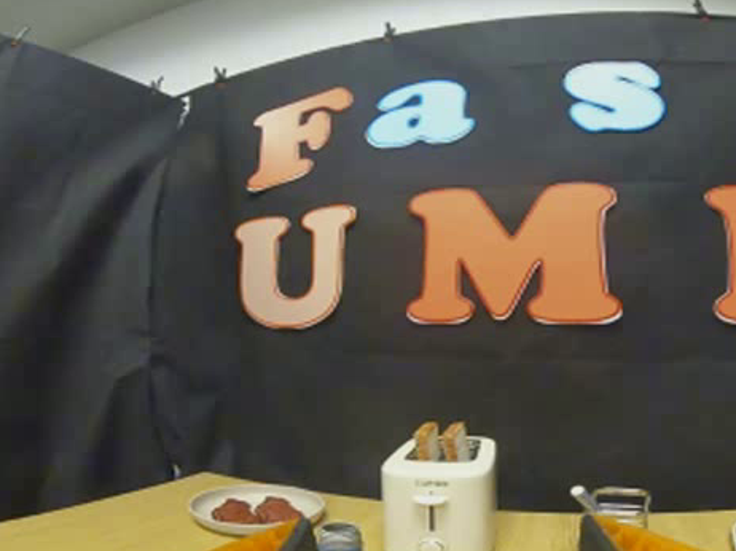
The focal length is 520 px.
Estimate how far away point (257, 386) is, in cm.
109.5
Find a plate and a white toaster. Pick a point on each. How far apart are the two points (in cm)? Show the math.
Plate: pixel (246, 494), depth ≈ 87.6 cm
White toaster: pixel (437, 489), depth ≈ 60.2 cm
Difference across the image ≈ 36.6 cm
Depth difference = 87.6 - 60.2 = 27.4 cm
Straight-line distance = sqrt(difference across the image^2 + depth difference^2) = sqrt(36.6^2 + 27.4^2) = 45.7 cm
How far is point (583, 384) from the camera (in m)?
0.861
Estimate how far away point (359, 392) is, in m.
1.002
